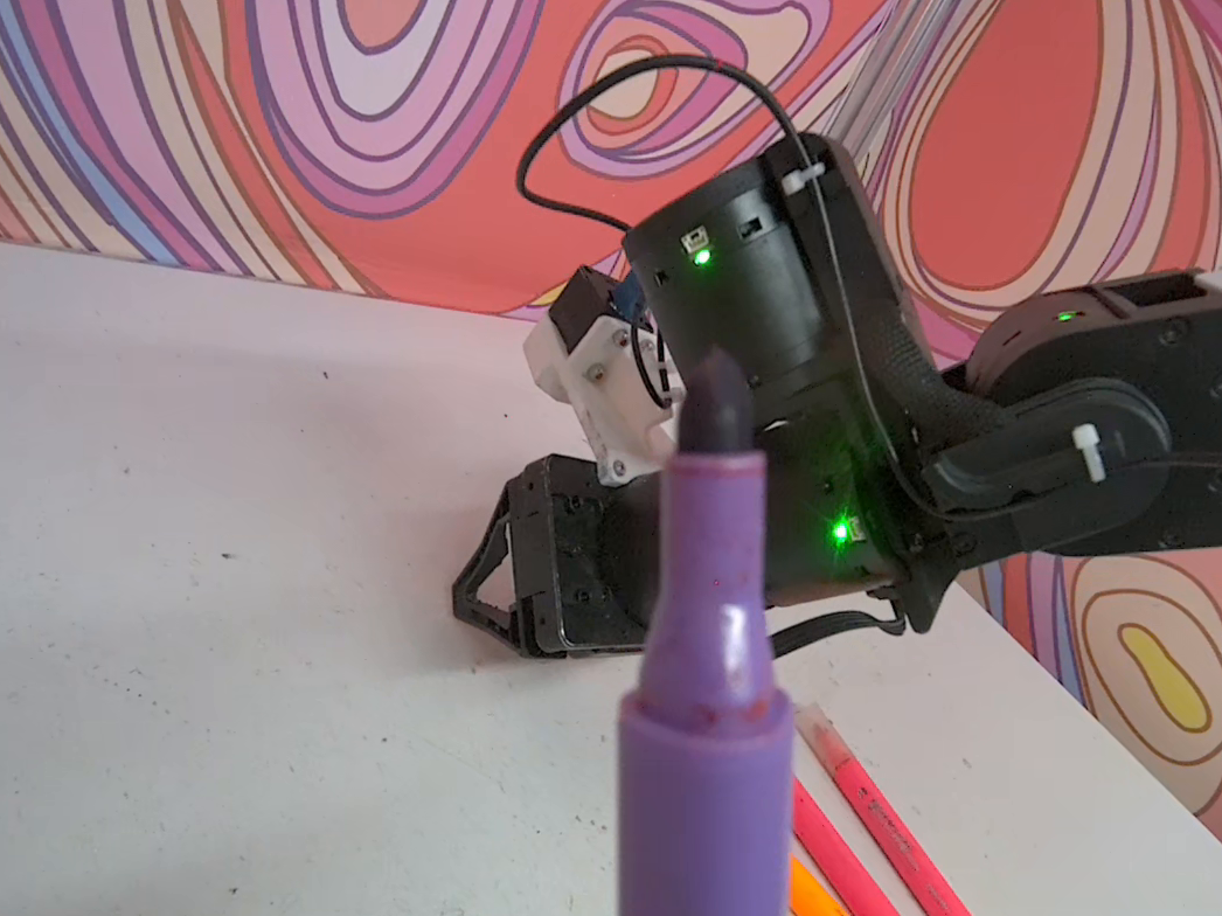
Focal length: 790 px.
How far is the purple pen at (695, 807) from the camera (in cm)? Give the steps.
Physical size ≈ 1.3 cm
Endpoints: (618, 806), (790, 809)
Size in pixels = √((790 − 618)² + (809 − 806)²) = 172 px
Distance = focal length × physical size / size in pixels = 790 × 1.3 / 172 = 6.0 cm
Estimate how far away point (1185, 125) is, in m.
0.61
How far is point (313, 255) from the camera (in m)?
0.54
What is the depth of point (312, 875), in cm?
24.6
